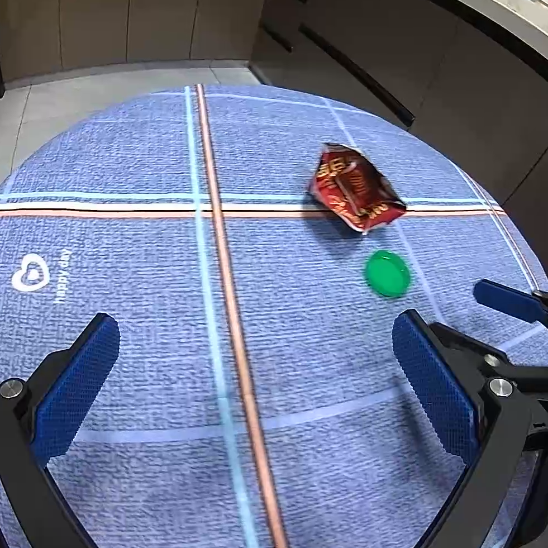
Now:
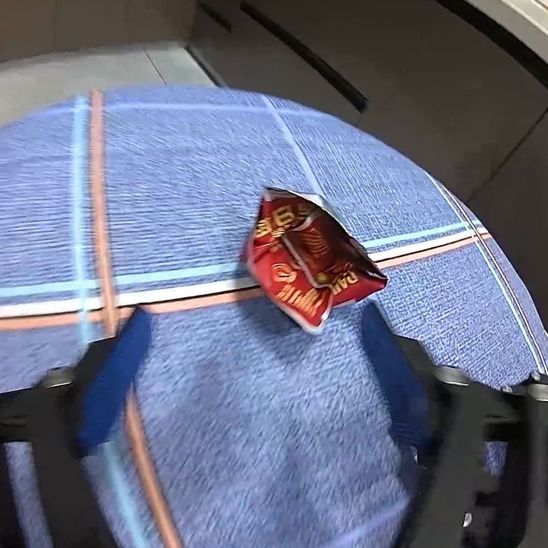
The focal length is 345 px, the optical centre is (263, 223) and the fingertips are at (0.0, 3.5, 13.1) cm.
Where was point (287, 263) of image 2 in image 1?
[339, 196]
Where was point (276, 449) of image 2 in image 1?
[326, 312]
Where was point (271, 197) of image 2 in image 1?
[328, 150]
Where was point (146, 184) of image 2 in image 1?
[239, 144]
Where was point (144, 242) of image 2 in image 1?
[240, 176]
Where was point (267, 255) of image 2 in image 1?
[325, 189]
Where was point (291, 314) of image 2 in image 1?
[341, 226]
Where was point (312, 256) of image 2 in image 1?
[356, 194]
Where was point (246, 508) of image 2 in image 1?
[301, 352]
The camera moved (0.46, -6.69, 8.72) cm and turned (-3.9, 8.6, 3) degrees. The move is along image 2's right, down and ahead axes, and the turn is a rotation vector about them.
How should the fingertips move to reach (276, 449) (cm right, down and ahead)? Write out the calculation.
Same point in image 1: (326, 312)
Lens distortion: too large to triangulate
Depth ≈ 14.1 cm
Right of the camera ≈ 0.7 cm
Down from the camera ≈ 11.0 cm
From the fingertips = (right, down, depth) − fingertips = (0.7, 11.0, 14.1) − (0.0, 3.5, 13.1) = (0.7, 7.5, 1.0) cm
Between the fingers? no
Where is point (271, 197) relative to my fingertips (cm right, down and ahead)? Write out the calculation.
Same point in image 1: (328, 150)
Lens distortion: small
Corrected for the turn = (328, 150) rotated by (3.9, -8.6, -3) degrees = (272, 124)
Disparity in y = 124 − 197 = -73 px
Pixels from centre = 124 − 223 = -99 px
Depth = (focal length × move down − pixels from centre × move ahead) / disparity = (345 × (-6.69) − (-99) × 8.72) / (-73) = (-2308.05 − (-863.28)) / (-73) = -1444.77 / (-73) = 19.8 cm
Right of the camera = (x − centre x) × depth / focal length = (271 − 263) × 19.8 / 345 = 0.5 cm
Down from the camera = (y − centre y) × depth / focal length = (197 − 223) × 19.8 / 345 = -1.5 cm
From the fingertips = (right, down, depth) − fingertips = (0.5, -1.5, 19.8) − (0.0, 3.5, 13.1) = (0.5, -5.0, 6.7) cm
Between the fingers? no
